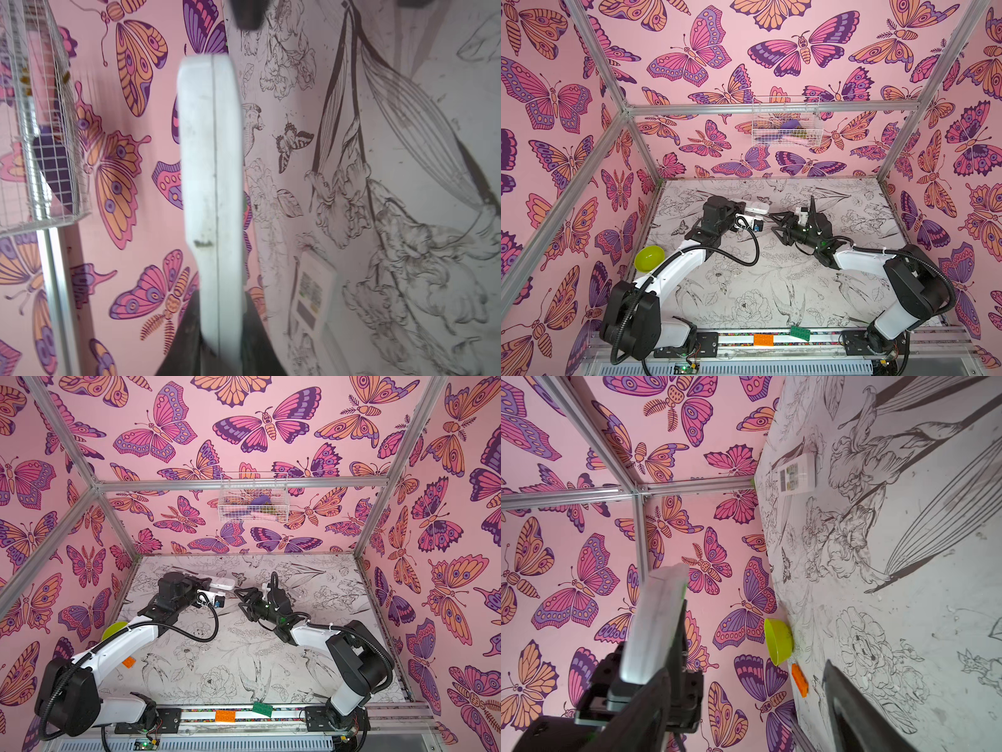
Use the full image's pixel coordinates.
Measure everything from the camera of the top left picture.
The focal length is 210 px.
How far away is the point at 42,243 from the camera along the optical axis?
1.005 ft

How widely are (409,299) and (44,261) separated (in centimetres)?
50.7

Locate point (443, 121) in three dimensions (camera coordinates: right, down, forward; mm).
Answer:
(159, -52, 202)

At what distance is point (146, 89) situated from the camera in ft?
1.414

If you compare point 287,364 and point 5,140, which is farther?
point 287,364

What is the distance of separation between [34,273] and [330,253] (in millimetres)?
501

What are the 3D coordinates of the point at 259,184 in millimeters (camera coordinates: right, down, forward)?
(15, -9, 458)

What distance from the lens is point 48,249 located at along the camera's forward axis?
1.023ft

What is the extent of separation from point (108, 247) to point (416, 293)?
0.471m

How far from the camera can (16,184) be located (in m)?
0.317

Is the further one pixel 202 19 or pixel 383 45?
pixel 202 19

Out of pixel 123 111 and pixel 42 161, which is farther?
pixel 123 111

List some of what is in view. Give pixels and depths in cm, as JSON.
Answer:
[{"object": "remote", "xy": [211, 182], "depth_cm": 5.8}]

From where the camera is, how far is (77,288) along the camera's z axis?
35.9 cm

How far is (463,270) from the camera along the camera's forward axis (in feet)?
0.683

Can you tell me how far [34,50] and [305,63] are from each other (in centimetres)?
34.6

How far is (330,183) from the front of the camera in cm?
30.7

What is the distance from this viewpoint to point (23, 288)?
1.048 ft
